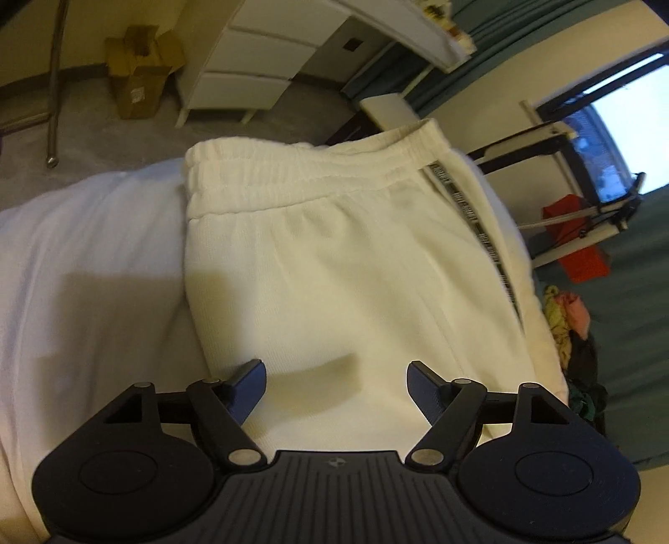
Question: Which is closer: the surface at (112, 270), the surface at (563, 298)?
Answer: surface at (112, 270)

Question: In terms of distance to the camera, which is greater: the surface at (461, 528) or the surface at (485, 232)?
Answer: surface at (485, 232)

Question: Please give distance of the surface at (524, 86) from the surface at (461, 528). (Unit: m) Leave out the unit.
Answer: 1.908

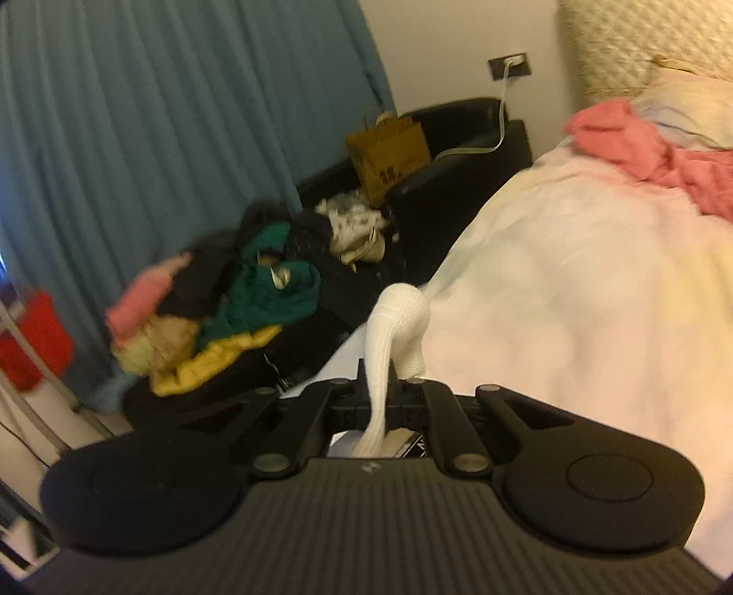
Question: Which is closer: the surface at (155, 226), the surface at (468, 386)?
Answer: surface at (468, 386)

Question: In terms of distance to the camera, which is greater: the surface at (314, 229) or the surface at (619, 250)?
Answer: surface at (314, 229)

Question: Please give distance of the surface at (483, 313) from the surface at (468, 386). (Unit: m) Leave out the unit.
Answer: 0.075

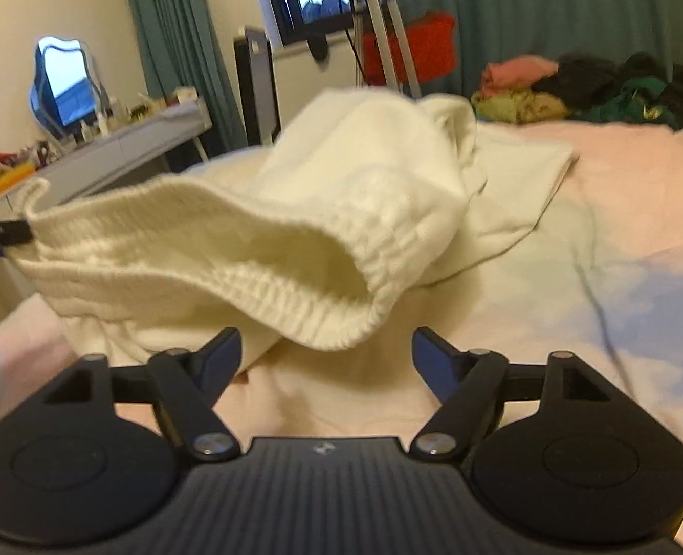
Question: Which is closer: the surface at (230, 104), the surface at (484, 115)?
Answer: surface at (484, 115)

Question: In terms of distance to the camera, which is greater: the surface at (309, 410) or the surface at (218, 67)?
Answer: surface at (218, 67)

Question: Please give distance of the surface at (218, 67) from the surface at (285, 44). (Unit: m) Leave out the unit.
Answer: 0.350

